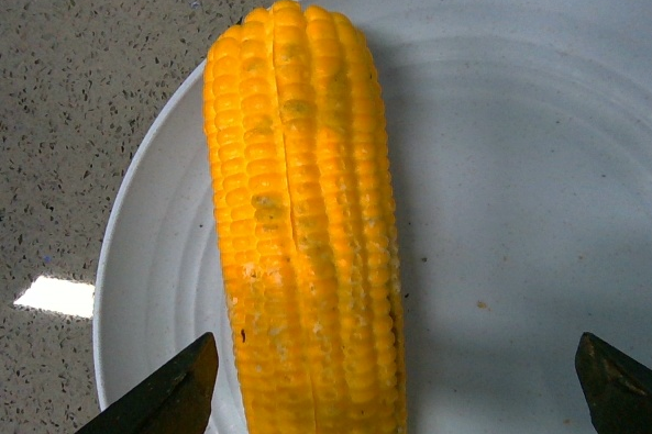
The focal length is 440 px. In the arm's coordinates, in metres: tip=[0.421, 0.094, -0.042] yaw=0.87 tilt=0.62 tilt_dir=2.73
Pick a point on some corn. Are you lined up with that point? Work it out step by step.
Corn: pixel (302, 253)
Spot straight below the gripper: (390, 339)
Error right in the image ≈ -0.020 m
Error up in the image ≈ 0.020 m
Image right, in the arm's axes = (cos(yaw), sin(yaw)) = (cos(0.87), sin(0.87)) = (0.645, 0.764)
Image up, in the arm's axes = (-sin(yaw), cos(yaw)) = (-0.764, 0.645)
Move = error right * image right + error up * image up = -0.020 * (0.645, 0.764) + 0.020 * (-0.764, 0.645) = (-0.028, -0.002) m
Target = tip + move = (0.421, 0.094) + (-0.028, -0.002) = (0.393, 0.092) m
Distance to move = sqrt((-0.028)^2 + (-0.002)^2) = 0.028 m
Lined up (within 0.02 m)? 0.028 >= 0.02, so no
